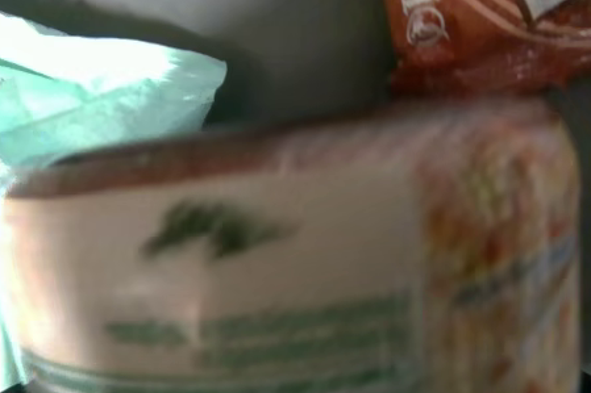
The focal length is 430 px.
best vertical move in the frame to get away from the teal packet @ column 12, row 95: down
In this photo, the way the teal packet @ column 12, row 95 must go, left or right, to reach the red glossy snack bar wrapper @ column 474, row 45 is right.
